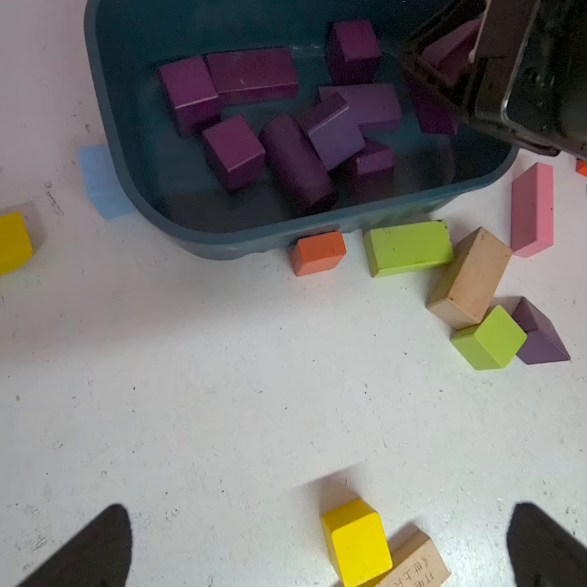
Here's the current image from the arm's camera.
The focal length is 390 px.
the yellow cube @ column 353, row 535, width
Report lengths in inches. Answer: Approximately 1.2 inches.
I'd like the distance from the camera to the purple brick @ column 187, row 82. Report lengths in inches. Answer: Approximately 9.5 inches.
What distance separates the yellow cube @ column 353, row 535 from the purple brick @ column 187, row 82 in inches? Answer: Approximately 10.5 inches.
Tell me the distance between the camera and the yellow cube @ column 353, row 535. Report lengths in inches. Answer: Approximately 8.4 inches.
